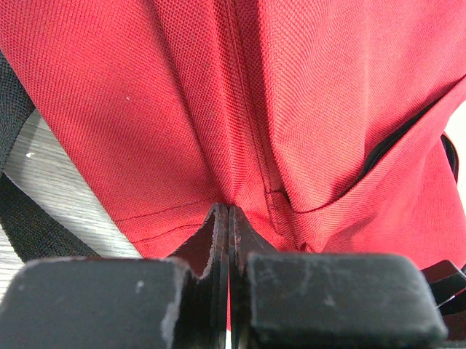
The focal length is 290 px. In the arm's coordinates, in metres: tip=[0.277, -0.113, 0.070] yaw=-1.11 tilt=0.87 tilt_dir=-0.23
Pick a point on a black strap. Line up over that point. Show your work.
Black strap: pixel (36, 235)
Spot straight below the gripper: (208, 202)
Error right in the picture ≈ -0.081 m
Error up in the picture ≈ -0.009 m
Picture right, in the arm's axes = (cos(yaw), sin(yaw)) = (cos(-1.11), sin(-1.11)) = (0.445, -0.896)
Picture up, in the arm's axes = (-sin(yaw), cos(yaw)) = (0.896, 0.445)
Move = error right × picture right + error up × picture up = -0.081 × (0.445, -0.896) + (-0.009) × (0.896, 0.445) = (-0.044, 0.069) m
New position = tip + move = (0.277, -0.113) + (-0.044, 0.069) = (0.233, -0.044) m
Distance to move = √((-0.044)² + 0.069²) = 0.082 m
Lined up already (within 0.02 m)? 0.082 ≥ 0.02, so no
